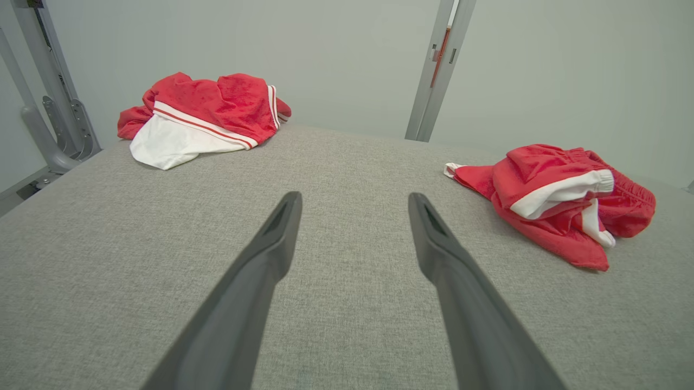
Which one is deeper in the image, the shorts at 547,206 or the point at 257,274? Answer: the shorts at 547,206
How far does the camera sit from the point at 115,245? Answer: 209 millimeters
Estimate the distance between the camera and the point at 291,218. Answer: 92 millimeters
